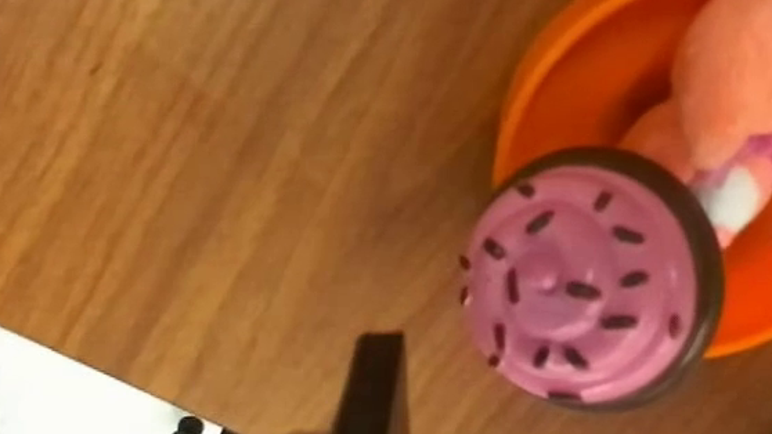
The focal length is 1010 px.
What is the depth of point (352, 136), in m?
0.228
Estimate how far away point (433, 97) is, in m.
0.226
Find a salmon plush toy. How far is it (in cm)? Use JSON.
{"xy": [771, 71], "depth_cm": 18.1}
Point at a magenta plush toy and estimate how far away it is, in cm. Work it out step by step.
Location: (574, 278)
Edge pixels: (592, 149), (592, 409)
Apparent size = 409 - 149 = 260 px
Real size ≈ 4.6 cm
Depth = focal length * real size / apparent size = 1010 * 4.6 / 260 = 17.9 cm
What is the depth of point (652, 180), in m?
0.176
